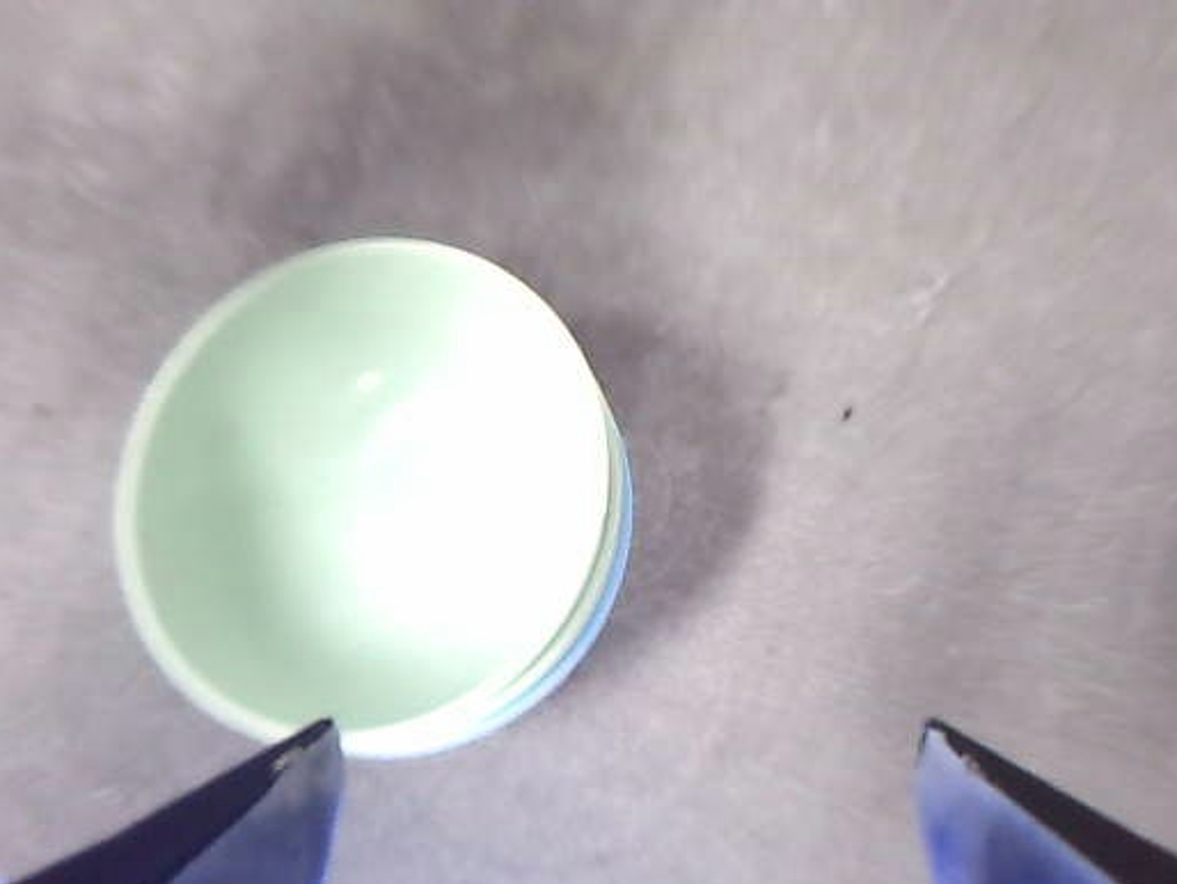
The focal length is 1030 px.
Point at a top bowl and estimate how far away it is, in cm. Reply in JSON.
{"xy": [360, 493], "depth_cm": 34.9}
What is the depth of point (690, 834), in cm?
31.8
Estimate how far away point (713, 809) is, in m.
0.318
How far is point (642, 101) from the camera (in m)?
0.387
